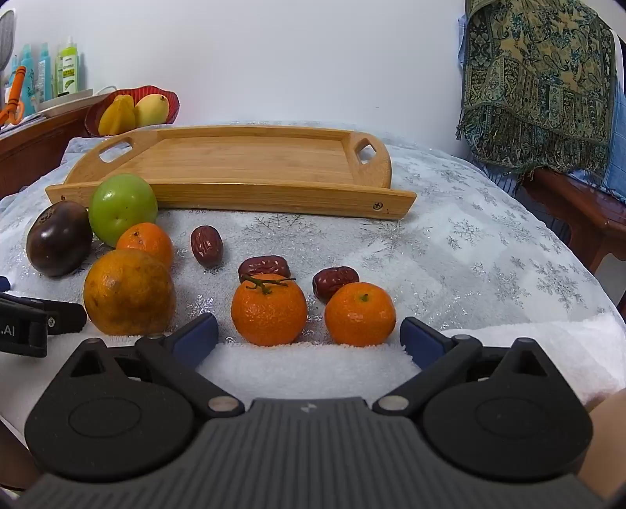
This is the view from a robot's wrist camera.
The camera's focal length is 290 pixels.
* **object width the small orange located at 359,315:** 3.7 centimetres
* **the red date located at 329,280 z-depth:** 16.7 centimetres
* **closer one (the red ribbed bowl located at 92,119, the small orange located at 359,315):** the small orange
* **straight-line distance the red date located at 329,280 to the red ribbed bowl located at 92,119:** 62.5 centimetres
